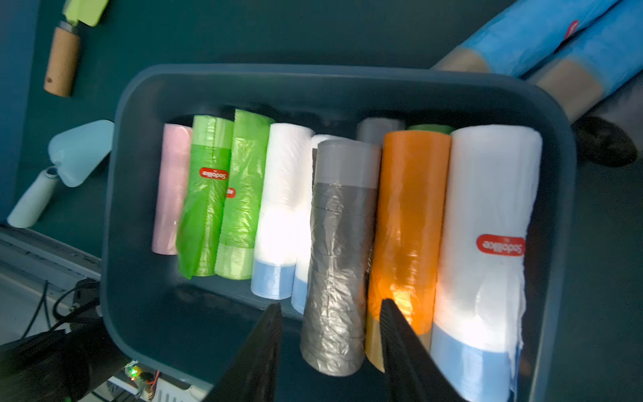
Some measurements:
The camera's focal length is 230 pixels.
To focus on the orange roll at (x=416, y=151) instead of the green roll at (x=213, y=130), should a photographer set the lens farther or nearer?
nearer
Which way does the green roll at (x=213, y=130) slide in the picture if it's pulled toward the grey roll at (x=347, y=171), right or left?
right
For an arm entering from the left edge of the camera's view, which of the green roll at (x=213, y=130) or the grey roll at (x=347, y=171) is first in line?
the green roll
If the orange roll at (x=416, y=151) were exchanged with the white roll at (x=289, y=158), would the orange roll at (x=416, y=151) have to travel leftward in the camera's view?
yes
